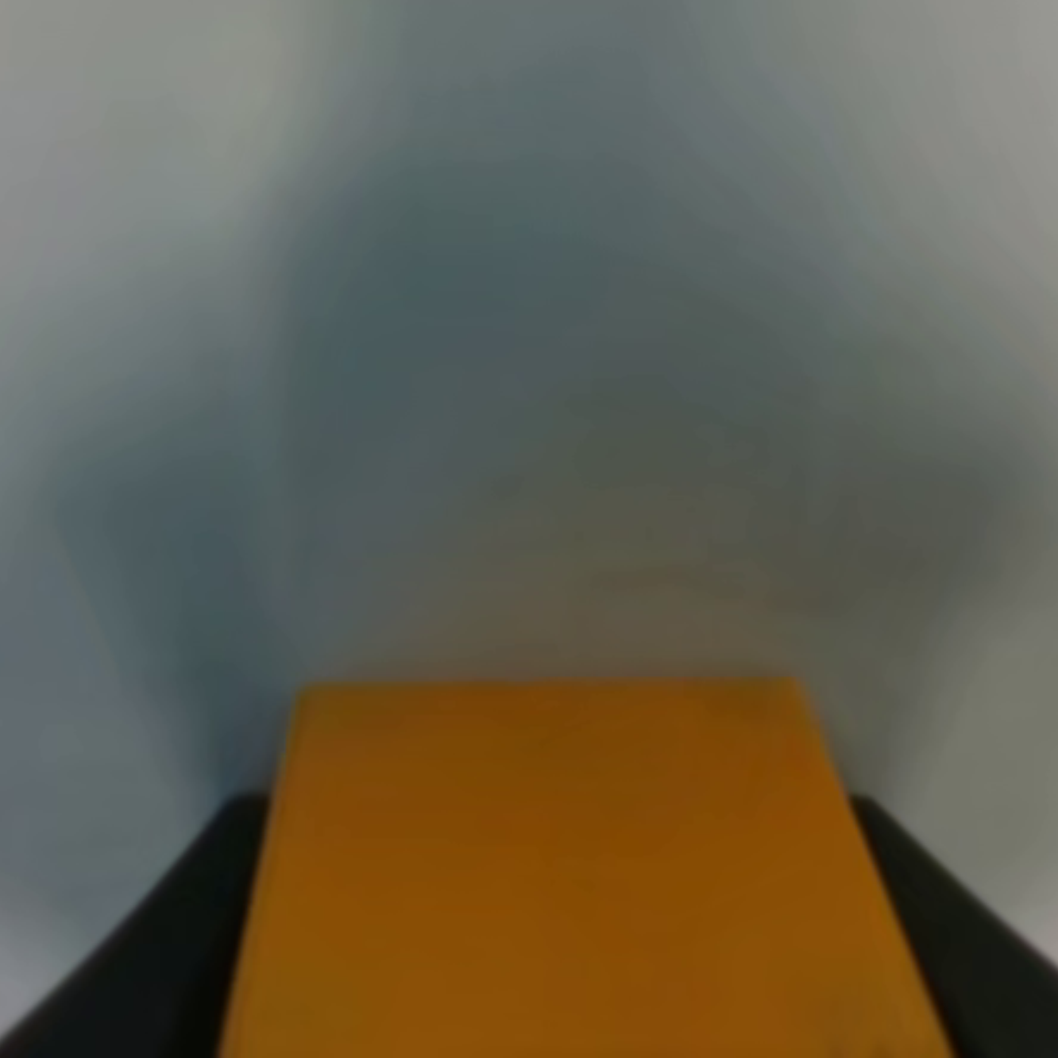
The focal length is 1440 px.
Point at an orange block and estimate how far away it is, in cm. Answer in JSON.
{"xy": [575, 868], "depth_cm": 9.4}
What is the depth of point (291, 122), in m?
0.095
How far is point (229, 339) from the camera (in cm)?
10.1
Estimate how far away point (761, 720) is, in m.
0.110
